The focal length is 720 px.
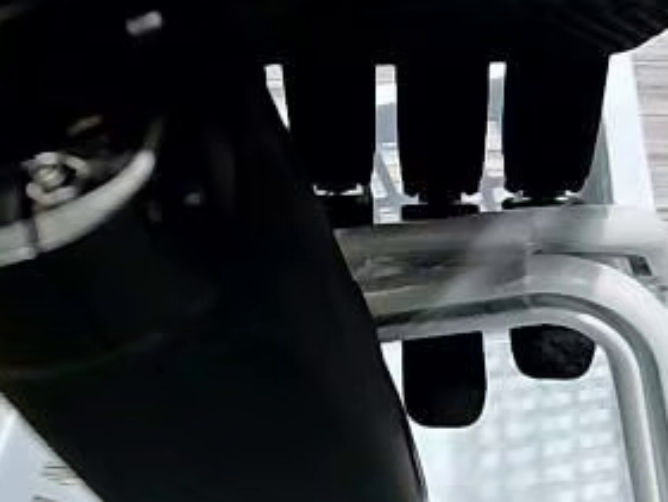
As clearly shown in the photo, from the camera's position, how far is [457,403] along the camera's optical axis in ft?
0.415

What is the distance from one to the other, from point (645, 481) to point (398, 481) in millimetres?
63

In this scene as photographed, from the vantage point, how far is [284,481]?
0.242 ft

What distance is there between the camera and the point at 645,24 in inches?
2.83

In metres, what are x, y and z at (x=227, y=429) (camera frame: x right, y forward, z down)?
(-0.010, 0.068, 0.017)

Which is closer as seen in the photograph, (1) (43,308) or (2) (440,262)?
(1) (43,308)

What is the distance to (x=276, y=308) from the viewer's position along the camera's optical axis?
6.3cm

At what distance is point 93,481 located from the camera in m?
0.071

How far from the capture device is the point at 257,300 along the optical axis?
0.062 meters

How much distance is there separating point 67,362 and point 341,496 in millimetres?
34

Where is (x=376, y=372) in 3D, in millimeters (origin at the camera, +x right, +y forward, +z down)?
(5, 76, 13)

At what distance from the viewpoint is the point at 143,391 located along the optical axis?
0.063 meters

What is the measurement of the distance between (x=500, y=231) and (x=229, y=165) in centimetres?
5.7

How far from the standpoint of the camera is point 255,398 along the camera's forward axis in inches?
2.61

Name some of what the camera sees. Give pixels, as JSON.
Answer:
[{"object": "thin hoop handle", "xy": [533, 260]}]

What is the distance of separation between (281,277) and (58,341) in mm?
18
